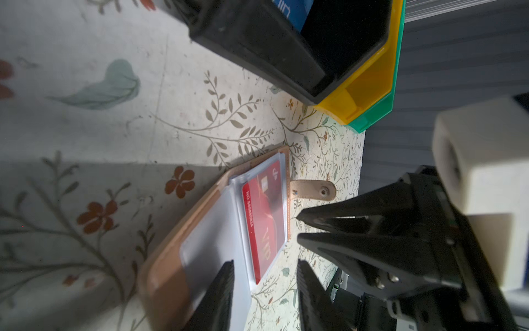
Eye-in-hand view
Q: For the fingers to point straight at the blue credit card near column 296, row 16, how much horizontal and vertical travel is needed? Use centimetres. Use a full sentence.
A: Depth aside, aligning with the blue credit card near column 296, row 16 needs a move of 2.4 cm to the right and 11.8 cm up.
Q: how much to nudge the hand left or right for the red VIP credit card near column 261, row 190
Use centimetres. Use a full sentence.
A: The left/right displacement of the red VIP credit card near column 261, row 190 relative to the tool tip is 0.2 cm to the left.
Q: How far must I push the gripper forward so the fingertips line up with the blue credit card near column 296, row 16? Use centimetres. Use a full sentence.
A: Moving straight along its axis, the tool tip reaches the level of the blue credit card near column 296, row 16 after 10.8 cm.
